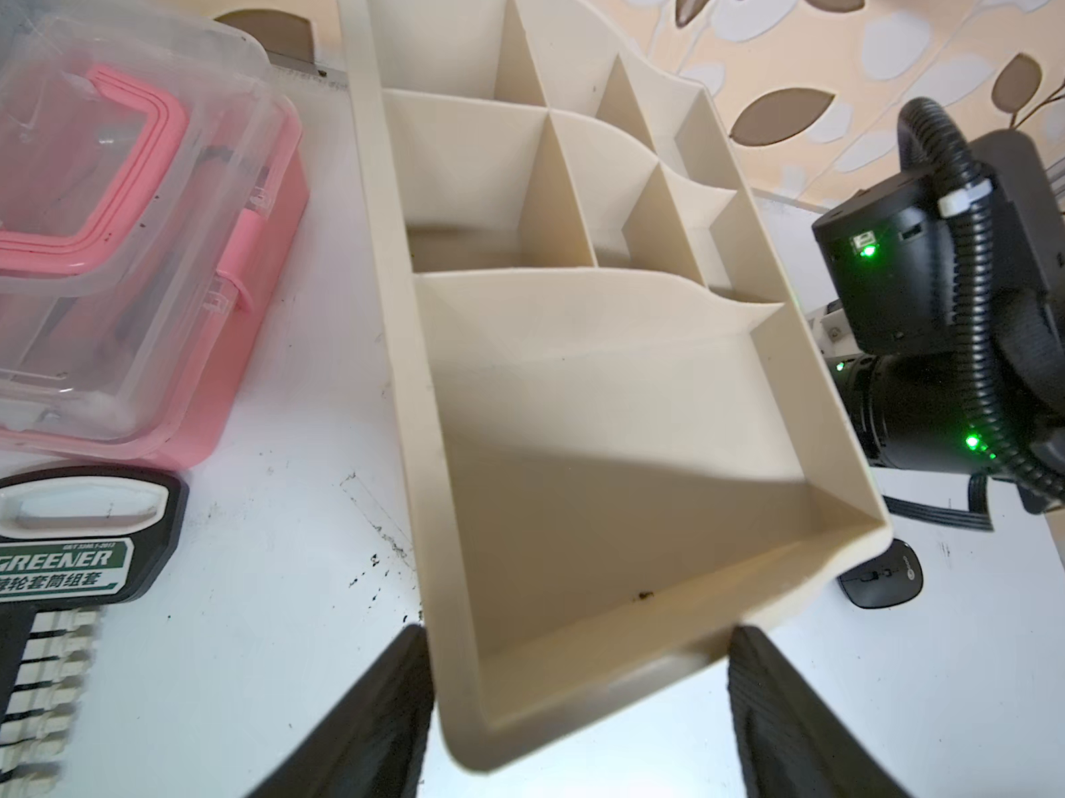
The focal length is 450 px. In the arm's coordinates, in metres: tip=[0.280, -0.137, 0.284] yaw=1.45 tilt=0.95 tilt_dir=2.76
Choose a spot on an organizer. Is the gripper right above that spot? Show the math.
Organizer: at (642, 492)
Going straight down, the gripper lands at: (453, 628)
Gap right in the picture ≈ 0.035 m
Gap up in the picture ≈ 0.043 m
Picture right, in the arm's axes = (cos(yaw), sin(yaw)) = (cos(1.45), sin(1.45)) = (0.121, 0.993)
Picture up, in the arm's axes = (-sin(yaw), cos(yaw)) = (-0.993, 0.121)
Move = gap right × picture right + gap up × picture up = 0.035 × (0.121, 0.993) + 0.043 × (-0.993, 0.121) = (-0.038, 0.040) m
Goal = tip + move = (0.280, -0.137) + (-0.038, 0.040) = (0.242, -0.097) m
Length of the move = √((-0.038)² + 0.040²) = 0.055 m
Lined up (within 0.02 m)? 0.055 ≥ 0.02, so no
